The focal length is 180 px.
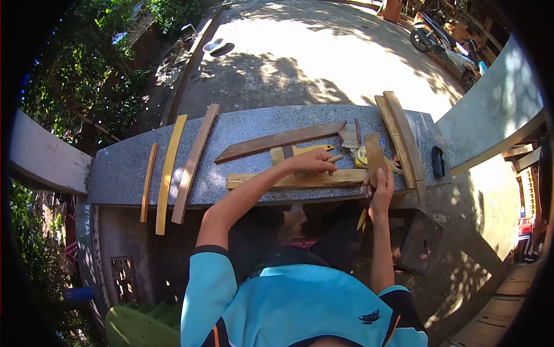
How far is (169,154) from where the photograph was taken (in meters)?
0.53

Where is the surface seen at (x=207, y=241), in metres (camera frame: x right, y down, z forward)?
(-0.115, 0.098, 0.250)

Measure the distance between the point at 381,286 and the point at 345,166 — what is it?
1.117 feet

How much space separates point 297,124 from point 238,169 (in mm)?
224

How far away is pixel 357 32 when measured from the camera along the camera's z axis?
211.1 centimetres

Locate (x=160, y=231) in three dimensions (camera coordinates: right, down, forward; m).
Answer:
(-0.392, 0.170, 0.463)

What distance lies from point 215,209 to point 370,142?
356mm

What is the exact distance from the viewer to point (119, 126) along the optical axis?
1903 millimetres

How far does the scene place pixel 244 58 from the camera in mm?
1879

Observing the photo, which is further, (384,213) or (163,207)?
(163,207)

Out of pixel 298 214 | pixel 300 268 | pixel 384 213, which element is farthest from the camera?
pixel 298 214

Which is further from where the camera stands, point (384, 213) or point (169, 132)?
point (169, 132)

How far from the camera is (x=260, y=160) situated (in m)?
0.50

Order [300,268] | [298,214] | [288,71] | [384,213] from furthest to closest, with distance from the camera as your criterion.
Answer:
[288,71], [298,214], [300,268], [384,213]

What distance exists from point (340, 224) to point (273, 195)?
0.34 metres

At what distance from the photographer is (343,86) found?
66.83 inches

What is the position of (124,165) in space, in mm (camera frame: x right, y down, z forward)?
(-687, -60, 554)

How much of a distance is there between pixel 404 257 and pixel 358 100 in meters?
1.63

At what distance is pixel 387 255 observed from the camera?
326mm

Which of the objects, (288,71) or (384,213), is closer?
(384,213)

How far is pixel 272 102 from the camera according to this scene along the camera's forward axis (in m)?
1.63

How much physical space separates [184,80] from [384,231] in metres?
2.58

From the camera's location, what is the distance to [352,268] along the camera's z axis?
0.52 m
